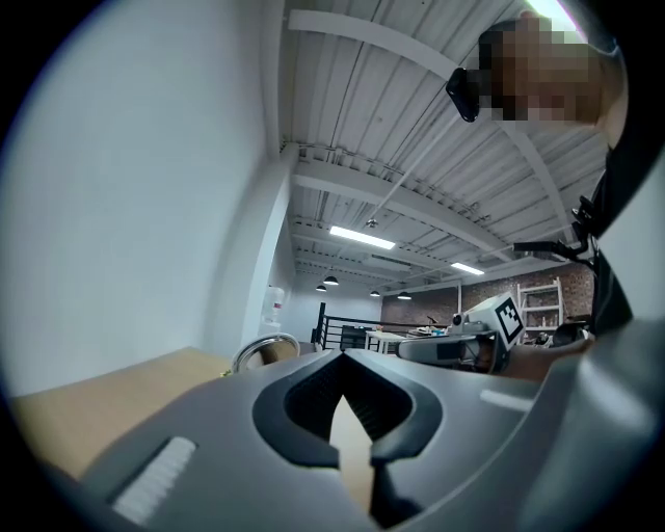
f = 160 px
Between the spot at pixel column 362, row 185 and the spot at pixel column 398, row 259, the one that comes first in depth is the spot at pixel column 362, row 185.
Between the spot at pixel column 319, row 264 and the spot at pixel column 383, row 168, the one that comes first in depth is the spot at pixel column 383, row 168.
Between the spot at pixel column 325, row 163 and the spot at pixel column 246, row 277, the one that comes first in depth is the spot at pixel column 246, row 277.
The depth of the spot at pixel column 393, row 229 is 3.14 metres.
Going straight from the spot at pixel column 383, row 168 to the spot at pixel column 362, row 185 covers 0.40 metres.
